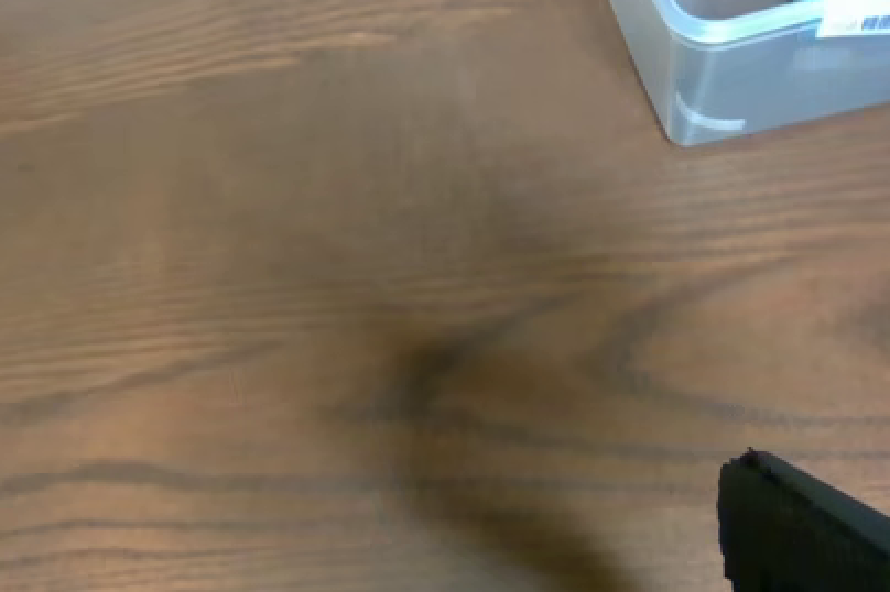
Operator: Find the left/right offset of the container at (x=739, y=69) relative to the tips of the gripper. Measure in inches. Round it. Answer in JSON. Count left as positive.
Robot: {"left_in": -6}
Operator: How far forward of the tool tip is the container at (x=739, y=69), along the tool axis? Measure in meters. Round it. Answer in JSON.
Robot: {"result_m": 0.22}
